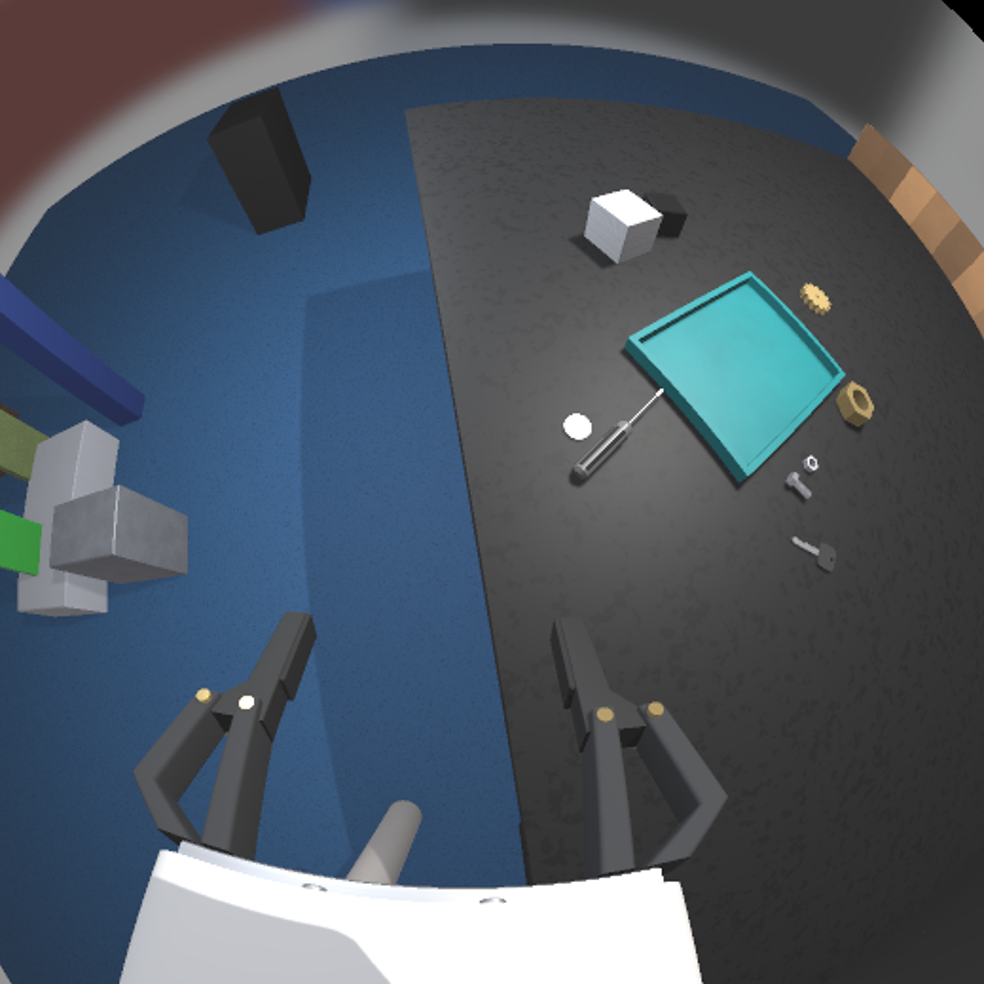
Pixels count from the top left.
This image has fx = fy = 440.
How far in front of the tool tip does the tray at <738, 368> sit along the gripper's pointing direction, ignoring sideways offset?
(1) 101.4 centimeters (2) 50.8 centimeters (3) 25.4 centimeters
(3)
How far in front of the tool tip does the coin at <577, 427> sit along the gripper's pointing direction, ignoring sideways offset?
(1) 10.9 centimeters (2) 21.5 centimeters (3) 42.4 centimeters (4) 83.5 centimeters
(2)
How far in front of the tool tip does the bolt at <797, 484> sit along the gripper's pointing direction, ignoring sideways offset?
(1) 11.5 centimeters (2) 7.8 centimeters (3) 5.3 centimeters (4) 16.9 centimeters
(4)
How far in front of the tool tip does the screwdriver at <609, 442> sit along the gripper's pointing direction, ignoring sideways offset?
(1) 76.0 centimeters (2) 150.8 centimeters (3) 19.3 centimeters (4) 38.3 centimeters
(3)
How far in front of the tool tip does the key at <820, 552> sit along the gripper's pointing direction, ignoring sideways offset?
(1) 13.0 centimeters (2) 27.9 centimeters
(1)
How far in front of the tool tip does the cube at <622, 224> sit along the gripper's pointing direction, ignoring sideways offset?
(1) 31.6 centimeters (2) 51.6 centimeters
(1)
